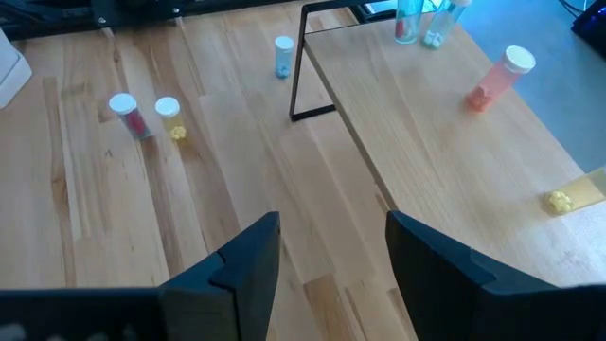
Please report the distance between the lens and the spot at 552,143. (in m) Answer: Roughly 0.307 m
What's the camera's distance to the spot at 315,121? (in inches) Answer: Roughly 17.9 in
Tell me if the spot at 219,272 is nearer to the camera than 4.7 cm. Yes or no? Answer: No
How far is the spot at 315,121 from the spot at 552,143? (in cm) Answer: Roughly 28.2 cm
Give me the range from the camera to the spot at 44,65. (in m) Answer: Roughly 0.431 m
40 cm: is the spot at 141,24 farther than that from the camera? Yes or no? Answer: Yes
